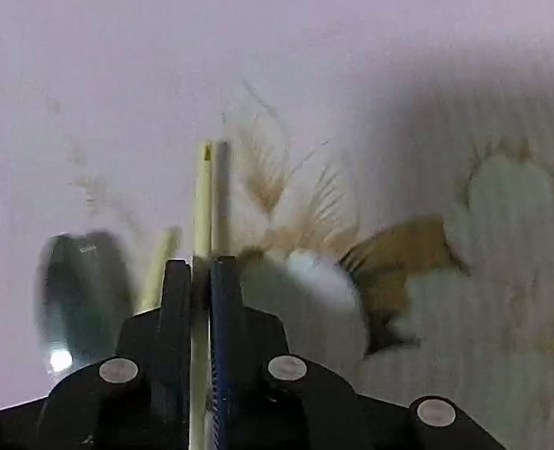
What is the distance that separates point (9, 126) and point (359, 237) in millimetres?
128

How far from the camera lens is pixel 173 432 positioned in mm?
74

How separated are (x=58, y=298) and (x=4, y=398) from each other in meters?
0.059

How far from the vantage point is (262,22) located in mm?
125

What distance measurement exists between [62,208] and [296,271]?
7.9cm

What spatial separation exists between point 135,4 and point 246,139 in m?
0.061

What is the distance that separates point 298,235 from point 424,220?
0.031 meters

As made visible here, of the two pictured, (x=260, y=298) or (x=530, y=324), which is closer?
(x=530, y=324)

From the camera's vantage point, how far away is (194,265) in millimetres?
123

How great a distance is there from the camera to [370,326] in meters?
0.110

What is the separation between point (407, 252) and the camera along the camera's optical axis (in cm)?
10.9

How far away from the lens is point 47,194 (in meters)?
0.148

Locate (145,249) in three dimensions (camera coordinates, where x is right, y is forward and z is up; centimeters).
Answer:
(-3.7, 13.3, -0.7)

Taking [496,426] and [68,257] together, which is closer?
[496,426]

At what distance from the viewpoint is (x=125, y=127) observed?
0.456ft

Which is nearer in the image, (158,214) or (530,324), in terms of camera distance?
(530,324)

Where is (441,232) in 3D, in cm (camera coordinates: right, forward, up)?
(3.8, 10.7, -0.3)

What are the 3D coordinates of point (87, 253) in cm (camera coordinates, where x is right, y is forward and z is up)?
(-5.3, 13.0, -0.9)

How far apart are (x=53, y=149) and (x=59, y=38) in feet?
0.131

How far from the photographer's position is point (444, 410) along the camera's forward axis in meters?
0.076

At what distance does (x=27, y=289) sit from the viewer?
0.483 feet
